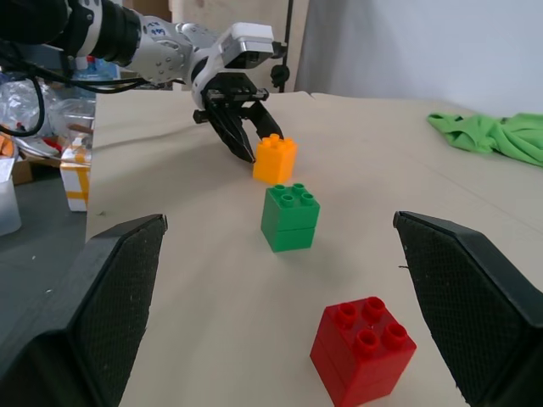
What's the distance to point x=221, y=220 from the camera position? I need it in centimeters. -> It's about 27.8 centimeters away.
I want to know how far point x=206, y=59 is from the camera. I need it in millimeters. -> Roughly 366 millimeters from the viewpoint.
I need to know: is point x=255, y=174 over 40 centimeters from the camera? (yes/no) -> no
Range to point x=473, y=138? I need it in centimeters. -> It's about 51.1 centimeters away.
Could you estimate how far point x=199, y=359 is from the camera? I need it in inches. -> I'd estimate 6.6 inches.
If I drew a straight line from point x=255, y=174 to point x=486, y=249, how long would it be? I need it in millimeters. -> Roughly 282 millimeters.
